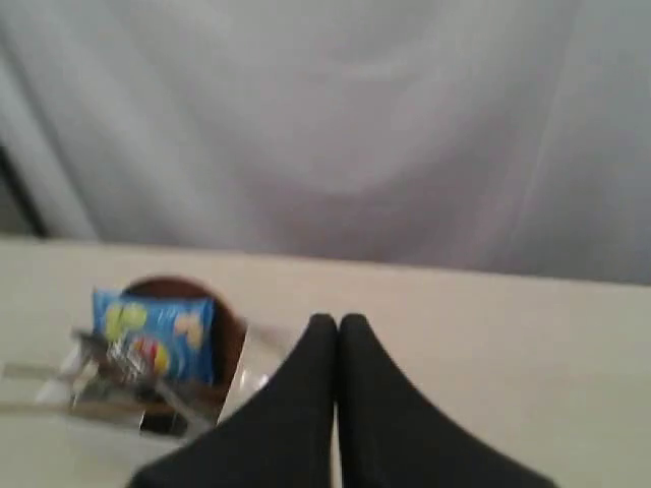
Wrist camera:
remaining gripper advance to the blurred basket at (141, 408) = 27.8 cm
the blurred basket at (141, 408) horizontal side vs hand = left
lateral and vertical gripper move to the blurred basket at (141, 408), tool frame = 16.7 cm left, then 24.9 cm down
